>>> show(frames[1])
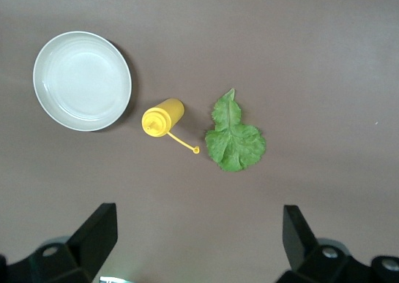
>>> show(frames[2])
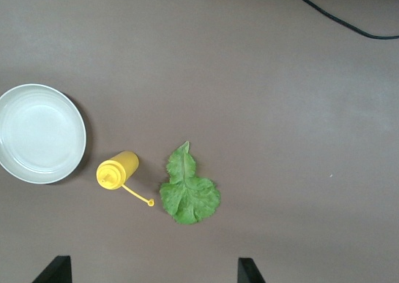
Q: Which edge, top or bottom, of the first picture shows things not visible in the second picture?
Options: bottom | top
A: bottom
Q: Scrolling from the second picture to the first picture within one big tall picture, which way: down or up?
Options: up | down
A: down
